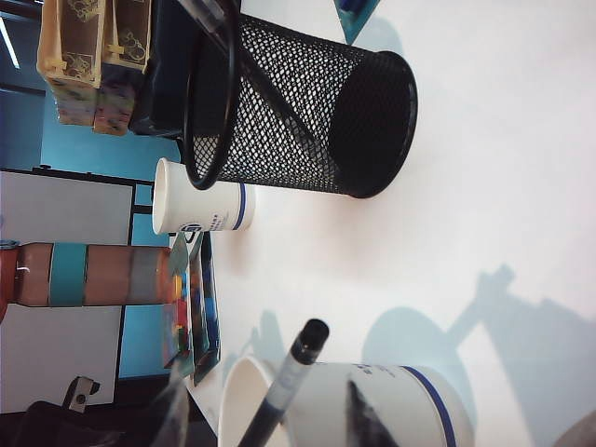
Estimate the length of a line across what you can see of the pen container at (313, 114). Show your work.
Real size ≈ 12.7 cm
Edges: (188, 91), (416, 115)
Size in the image = √((416 - 188)² + (115 - 91)²) = 229 px
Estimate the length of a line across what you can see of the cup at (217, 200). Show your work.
Real size ≈ 10.3 cm
Edges: (153, 195), (255, 203)
Size in the image = √((255 - 153)² + (203 - 195)²) = 102 px
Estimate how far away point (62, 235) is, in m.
2.231
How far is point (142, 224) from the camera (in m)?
2.770
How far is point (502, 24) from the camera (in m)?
0.171
